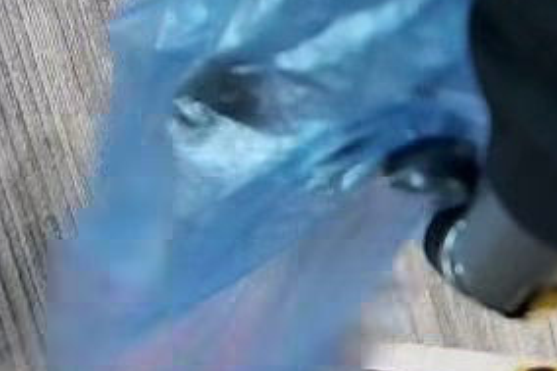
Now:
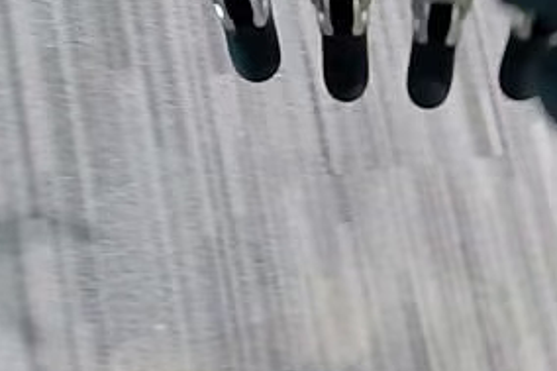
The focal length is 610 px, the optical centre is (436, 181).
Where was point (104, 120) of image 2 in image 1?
out of view
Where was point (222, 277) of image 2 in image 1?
out of view
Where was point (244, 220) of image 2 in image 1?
out of view
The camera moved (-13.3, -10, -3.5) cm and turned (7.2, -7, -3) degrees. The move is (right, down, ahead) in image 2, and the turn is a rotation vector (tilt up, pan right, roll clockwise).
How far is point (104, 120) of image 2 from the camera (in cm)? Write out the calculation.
Same point in image 1: out of view, so can't triangulate
Depth by eye: about 55.0 cm
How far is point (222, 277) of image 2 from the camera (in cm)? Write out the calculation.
Same point in image 1: out of view, so can't triangulate
Depth by eye: about 57.6 cm
